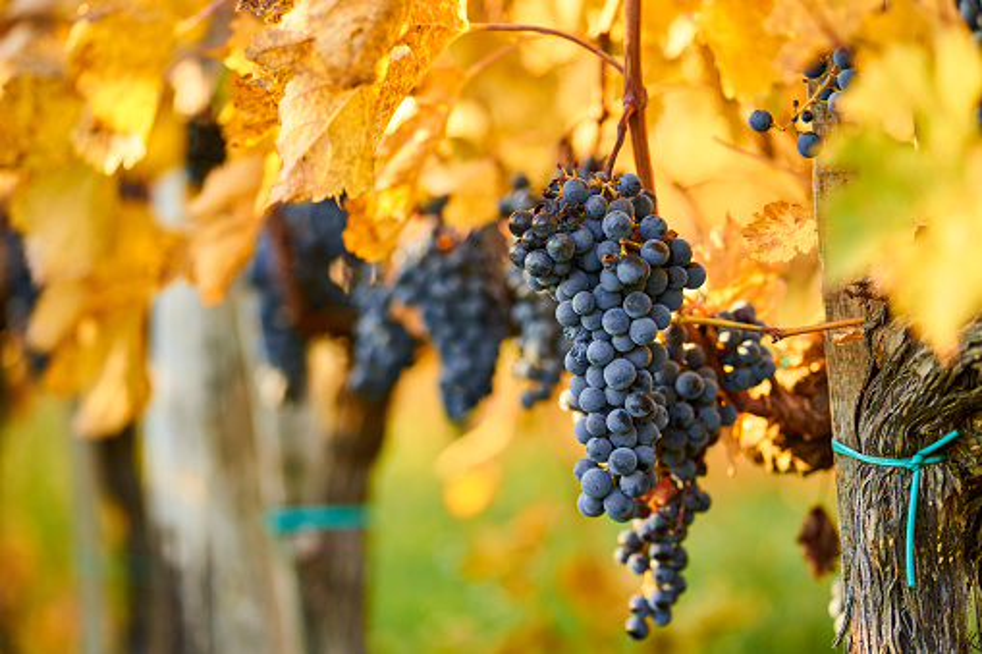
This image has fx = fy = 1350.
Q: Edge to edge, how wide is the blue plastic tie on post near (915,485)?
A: 6cm
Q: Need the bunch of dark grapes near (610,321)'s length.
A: 16cm
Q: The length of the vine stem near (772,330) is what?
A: 9cm
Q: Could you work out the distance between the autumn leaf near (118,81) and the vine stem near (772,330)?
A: 43cm
